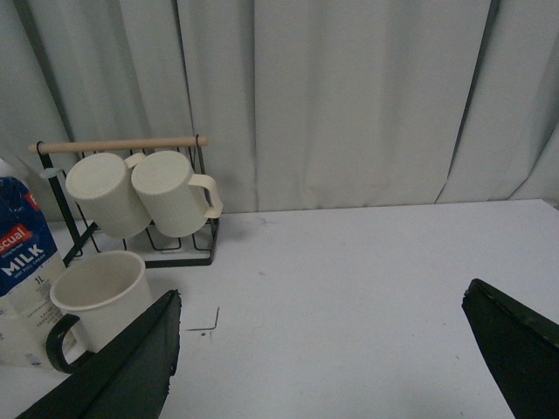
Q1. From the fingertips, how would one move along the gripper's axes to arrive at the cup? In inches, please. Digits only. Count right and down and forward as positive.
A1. -9.0, 8.7, 9.2

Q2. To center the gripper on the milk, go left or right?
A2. left

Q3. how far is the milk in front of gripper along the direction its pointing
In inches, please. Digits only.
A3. 7.3

